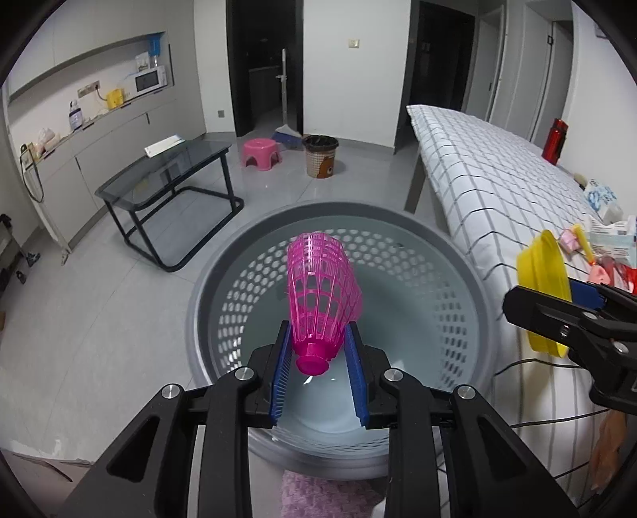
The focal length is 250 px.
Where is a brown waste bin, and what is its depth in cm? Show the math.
Location: (321, 155)
Opposite edges: (305, 156), (335, 156)
Size in pixels = 335 - 305 = 30 px
True size ≈ 20.9 cm
Distance from the camera = focal length × true size / size in pixels = 250 × 20.9 / 30 = 174.2 cm
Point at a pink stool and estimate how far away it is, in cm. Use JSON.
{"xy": [261, 154], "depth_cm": 173.0}
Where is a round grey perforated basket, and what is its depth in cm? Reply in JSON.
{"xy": [470, 287], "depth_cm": 20.1}
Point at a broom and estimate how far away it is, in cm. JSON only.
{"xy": [285, 120], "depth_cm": 191.5}
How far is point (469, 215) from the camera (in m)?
0.253
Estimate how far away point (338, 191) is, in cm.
161.5
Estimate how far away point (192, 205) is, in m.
1.506
